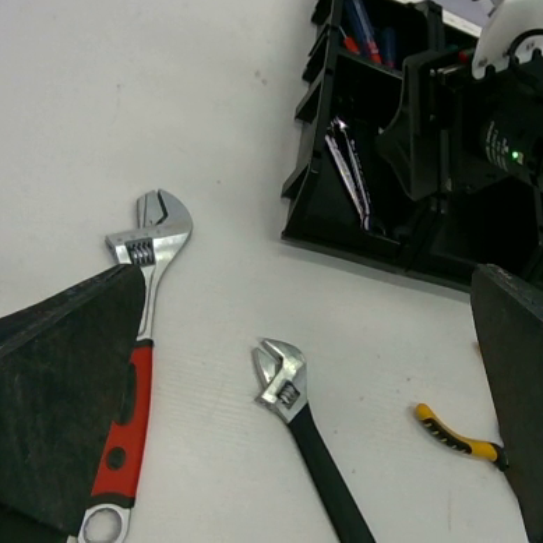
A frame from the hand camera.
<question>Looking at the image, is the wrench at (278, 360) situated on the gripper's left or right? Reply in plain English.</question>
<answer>Measured against the claw, the wrench at (278, 360) lies left.</answer>
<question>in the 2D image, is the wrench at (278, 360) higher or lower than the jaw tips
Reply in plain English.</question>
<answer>The wrench at (278, 360) is lower in the 2D image.</answer>
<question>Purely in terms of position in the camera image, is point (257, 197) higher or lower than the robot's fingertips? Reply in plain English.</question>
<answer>In the camera image, point (257, 197) appears higher than the robot's fingertips.</answer>
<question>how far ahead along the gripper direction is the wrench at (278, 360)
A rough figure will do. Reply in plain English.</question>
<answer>In the pointing direction, the distance still to close between the jaws and the wrench at (278, 360) is 10 cm.</answer>
